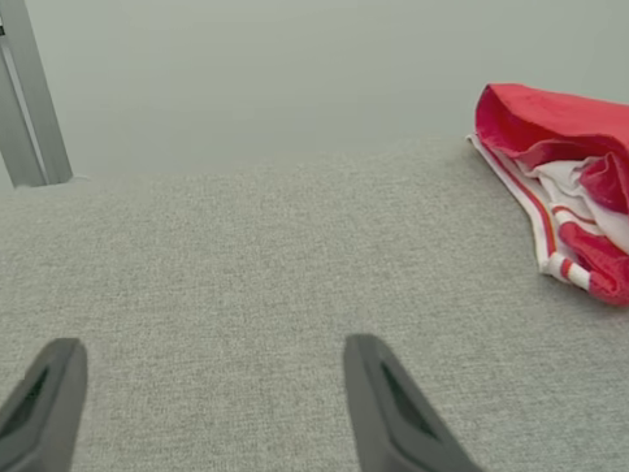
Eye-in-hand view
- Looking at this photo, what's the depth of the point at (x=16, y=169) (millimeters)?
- about 723mm
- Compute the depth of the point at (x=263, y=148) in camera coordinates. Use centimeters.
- about 75.7cm
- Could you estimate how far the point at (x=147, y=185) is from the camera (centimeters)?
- about 40.8cm
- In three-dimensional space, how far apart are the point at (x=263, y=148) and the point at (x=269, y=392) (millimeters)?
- about 548mm
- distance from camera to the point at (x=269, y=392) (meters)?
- about 0.234m
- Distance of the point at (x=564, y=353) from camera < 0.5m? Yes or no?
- yes
